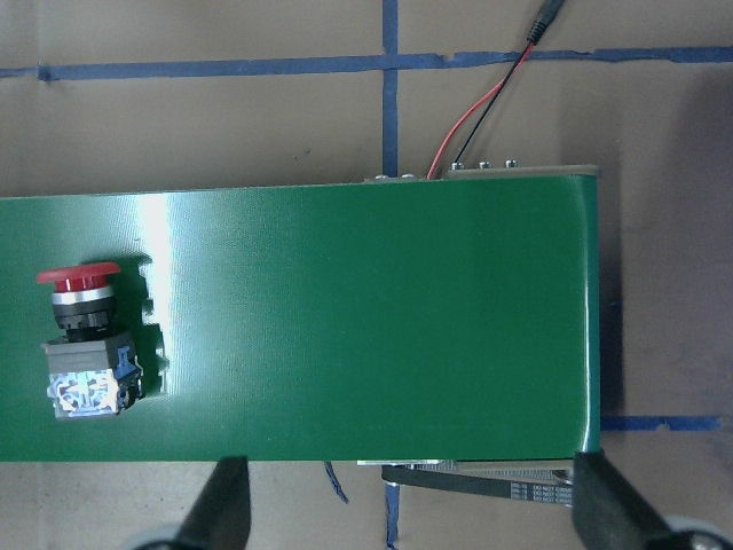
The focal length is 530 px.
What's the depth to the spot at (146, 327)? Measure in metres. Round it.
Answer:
0.30
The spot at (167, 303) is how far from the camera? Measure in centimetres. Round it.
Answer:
30
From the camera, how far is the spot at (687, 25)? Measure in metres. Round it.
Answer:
0.34
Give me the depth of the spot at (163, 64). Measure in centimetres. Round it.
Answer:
36
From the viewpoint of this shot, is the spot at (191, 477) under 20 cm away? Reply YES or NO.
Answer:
NO
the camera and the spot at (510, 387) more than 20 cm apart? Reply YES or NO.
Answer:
YES
